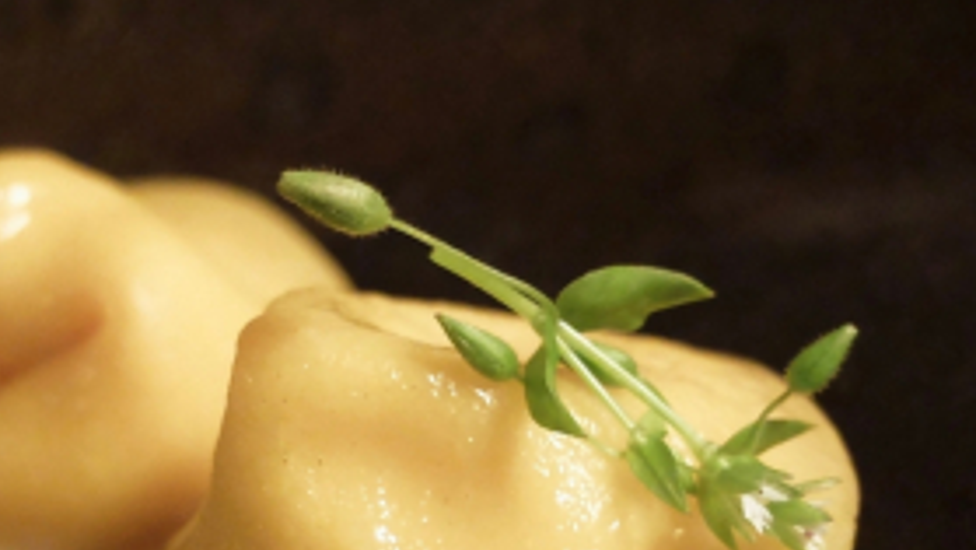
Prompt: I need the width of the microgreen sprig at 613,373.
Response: 1.2 cm

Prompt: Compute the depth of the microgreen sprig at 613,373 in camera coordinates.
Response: 22.4 cm

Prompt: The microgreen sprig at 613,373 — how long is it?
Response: 3.9 cm

